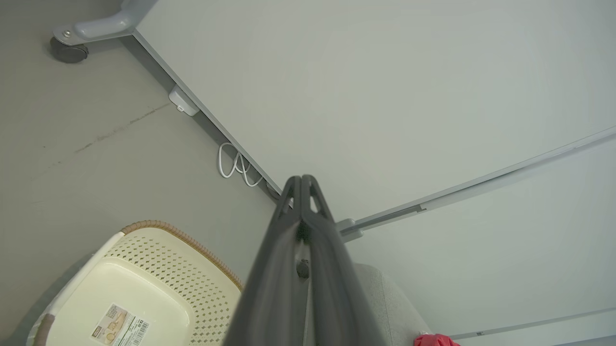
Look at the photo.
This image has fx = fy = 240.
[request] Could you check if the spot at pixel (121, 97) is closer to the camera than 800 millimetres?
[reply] yes
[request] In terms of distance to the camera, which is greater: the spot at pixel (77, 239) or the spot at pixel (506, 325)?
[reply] spot at pixel (506, 325)
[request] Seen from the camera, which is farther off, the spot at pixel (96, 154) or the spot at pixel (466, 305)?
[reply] spot at pixel (466, 305)
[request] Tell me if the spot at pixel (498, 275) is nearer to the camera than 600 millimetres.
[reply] no
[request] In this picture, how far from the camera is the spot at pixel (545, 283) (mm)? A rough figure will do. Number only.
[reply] 996
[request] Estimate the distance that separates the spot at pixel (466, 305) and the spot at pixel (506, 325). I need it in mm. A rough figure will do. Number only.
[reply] 320
